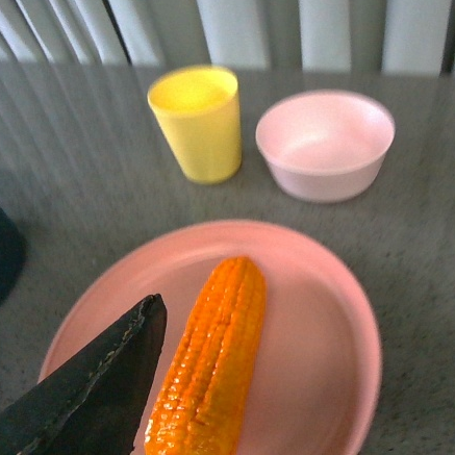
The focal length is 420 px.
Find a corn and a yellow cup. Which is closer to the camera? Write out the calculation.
Corn: at (199, 407), depth ≈ 20.3 cm
Yellow cup: at (199, 145), depth ≈ 35.7 cm
Compare the depths: 20.3 < 35.7
Closer: corn
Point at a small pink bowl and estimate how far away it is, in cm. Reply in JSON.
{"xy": [324, 142], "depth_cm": 43.3}
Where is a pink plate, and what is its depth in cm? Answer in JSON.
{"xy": [318, 374], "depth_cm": 25.5}
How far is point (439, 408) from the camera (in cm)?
24.2
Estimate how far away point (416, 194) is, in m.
0.374
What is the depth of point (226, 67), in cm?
57.7
